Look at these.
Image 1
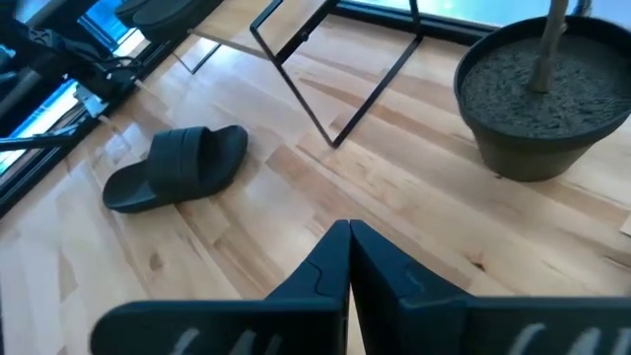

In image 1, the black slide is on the left.
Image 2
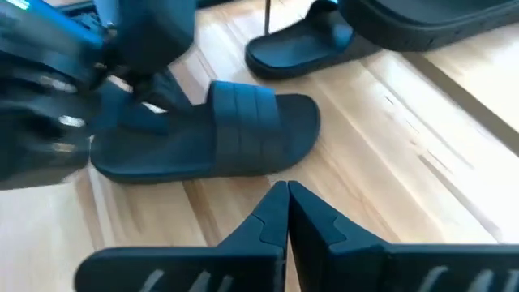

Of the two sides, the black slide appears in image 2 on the right.
